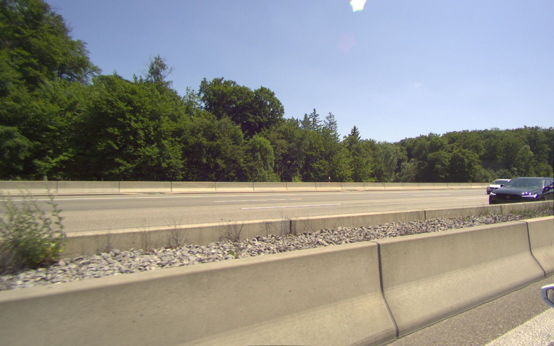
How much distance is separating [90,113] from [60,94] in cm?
354

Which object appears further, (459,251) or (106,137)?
(106,137)

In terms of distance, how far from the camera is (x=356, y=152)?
7640 cm

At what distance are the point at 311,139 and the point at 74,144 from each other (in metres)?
45.7

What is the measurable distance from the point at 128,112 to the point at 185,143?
7.82m

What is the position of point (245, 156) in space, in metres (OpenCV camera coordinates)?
(-5.40, -2.82, 46.22)

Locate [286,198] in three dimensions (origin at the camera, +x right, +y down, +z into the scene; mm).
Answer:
(473, 1374, 17128)

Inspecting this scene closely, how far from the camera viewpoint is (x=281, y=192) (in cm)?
2261

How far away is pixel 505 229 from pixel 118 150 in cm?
3675

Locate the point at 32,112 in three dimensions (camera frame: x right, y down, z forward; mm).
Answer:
(-27998, -6861, 32287)

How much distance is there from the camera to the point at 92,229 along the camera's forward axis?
279 inches

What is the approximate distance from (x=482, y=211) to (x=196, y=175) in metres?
36.2

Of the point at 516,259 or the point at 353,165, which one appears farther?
the point at 353,165

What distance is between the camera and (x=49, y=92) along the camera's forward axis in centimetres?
3422

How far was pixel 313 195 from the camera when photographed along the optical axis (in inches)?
788

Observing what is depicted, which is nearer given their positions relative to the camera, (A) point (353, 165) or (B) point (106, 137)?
(B) point (106, 137)

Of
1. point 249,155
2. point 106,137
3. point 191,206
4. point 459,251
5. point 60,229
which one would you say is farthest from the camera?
point 249,155

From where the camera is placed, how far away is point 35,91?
117 feet

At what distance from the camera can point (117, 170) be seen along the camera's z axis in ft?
105

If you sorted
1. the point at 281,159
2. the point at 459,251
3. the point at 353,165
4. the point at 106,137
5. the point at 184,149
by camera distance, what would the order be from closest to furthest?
the point at 459,251
the point at 106,137
the point at 184,149
the point at 281,159
the point at 353,165

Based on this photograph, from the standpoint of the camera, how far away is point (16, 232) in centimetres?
674

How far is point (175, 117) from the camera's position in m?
39.7

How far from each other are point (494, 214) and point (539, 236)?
2.06 metres
